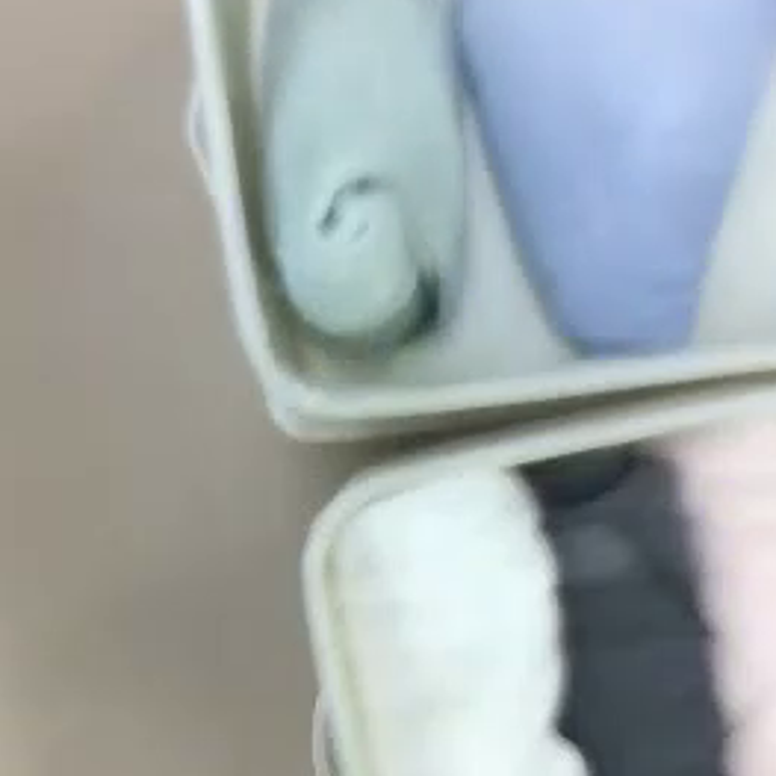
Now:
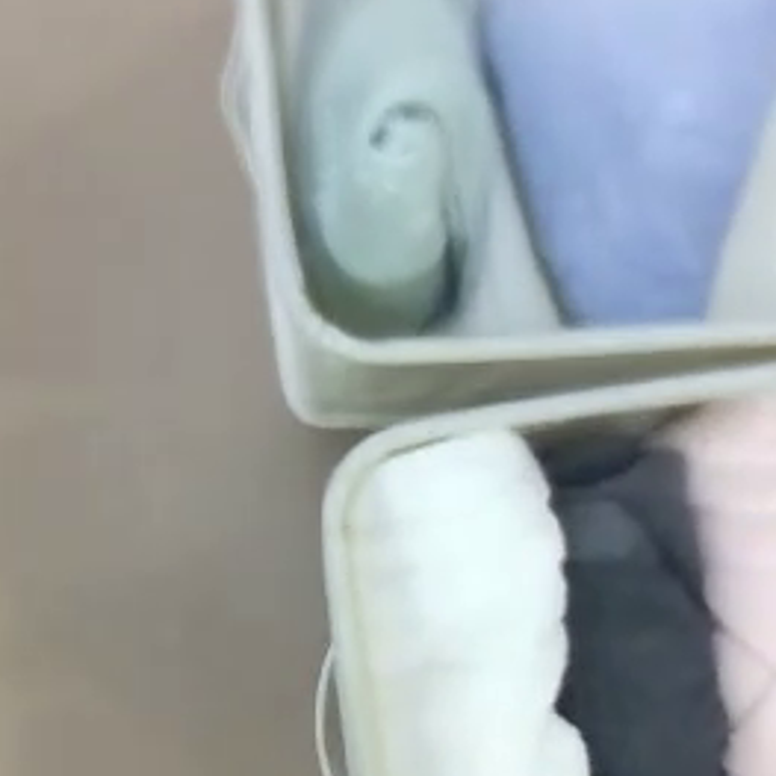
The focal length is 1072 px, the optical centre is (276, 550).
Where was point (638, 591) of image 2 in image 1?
[632, 607]
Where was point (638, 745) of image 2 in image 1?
[635, 752]
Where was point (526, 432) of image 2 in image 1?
[512, 468]
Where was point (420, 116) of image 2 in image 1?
[373, 189]
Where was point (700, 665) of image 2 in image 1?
[695, 672]
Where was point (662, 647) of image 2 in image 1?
[658, 660]
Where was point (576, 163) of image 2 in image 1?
[559, 168]
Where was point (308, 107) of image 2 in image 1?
[274, 150]
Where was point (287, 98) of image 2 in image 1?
[253, 139]
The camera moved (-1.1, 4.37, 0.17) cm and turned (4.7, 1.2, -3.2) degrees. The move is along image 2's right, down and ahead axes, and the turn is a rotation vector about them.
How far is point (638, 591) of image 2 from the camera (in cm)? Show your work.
In image 1: (632, 607)
Lens distortion: too large to triangulate
Depth: about 37.1 cm
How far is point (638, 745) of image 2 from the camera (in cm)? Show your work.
In image 1: (635, 752)
Lens distortion: too large to triangulate
Depth: about 37.3 cm
